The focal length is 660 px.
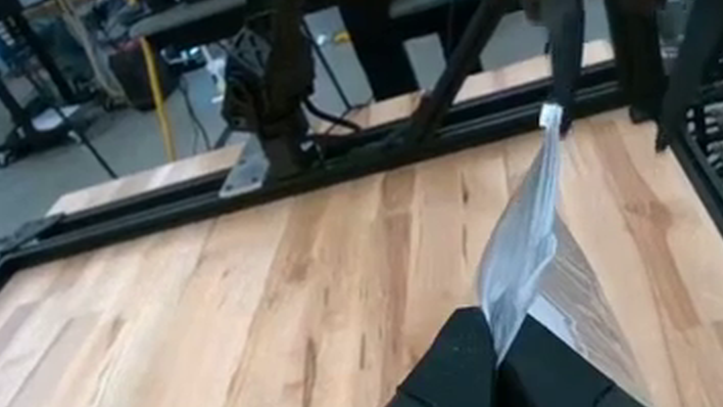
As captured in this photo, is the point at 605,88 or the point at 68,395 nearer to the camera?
the point at 68,395

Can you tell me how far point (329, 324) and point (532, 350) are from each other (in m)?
0.452

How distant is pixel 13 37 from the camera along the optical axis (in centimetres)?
443.0

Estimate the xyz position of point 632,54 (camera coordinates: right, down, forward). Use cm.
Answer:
(25.2, -13.9, 59.5)

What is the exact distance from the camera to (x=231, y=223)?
734 millimetres

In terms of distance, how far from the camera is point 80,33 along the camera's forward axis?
451.2 centimetres

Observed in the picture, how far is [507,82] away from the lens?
2.534 feet

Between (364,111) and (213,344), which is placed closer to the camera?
(213,344)

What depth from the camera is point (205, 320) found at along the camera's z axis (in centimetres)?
59.6

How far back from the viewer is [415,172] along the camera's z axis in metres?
0.687

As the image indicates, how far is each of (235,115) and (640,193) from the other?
1.284ft

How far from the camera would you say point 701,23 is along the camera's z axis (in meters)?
0.278

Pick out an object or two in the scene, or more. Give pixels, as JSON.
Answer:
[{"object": "bag", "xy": [532, 246]}]

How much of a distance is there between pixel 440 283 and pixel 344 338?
86 mm

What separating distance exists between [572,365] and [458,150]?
24.48 inches

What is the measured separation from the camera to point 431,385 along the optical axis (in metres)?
0.073

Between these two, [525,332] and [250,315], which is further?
[250,315]

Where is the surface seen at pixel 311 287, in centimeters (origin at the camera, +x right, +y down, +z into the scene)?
(-4.2, 7.3, 57.9)
